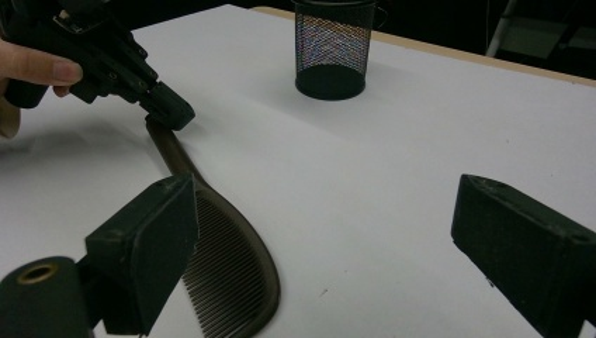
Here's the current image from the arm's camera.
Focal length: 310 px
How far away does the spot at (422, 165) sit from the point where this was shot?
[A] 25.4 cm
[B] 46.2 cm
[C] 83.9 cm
A
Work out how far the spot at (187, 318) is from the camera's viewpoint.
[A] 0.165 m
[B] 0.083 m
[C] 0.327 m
A
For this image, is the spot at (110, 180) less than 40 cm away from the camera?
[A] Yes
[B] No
A
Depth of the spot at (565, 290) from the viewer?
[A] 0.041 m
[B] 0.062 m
B
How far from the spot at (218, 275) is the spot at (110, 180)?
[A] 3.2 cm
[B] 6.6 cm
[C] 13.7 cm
C
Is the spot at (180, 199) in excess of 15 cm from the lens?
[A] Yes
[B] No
B
